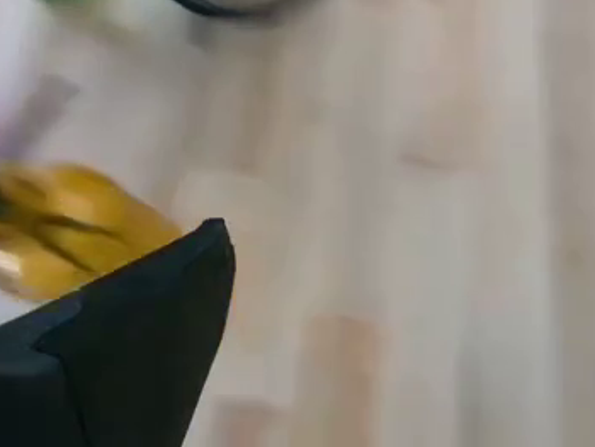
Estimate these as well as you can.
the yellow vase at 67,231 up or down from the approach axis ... down
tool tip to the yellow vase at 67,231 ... 7.3 in
